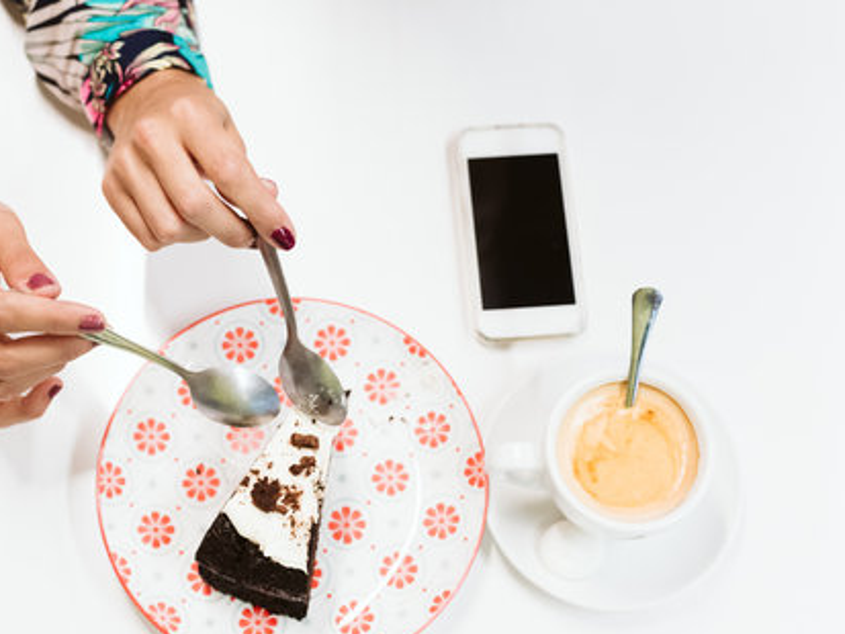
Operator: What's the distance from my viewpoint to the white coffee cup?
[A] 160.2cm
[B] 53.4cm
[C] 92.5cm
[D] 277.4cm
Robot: [B]
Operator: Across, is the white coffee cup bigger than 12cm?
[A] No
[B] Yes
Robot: [A]
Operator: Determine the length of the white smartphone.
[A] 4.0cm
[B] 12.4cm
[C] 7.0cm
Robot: [B]
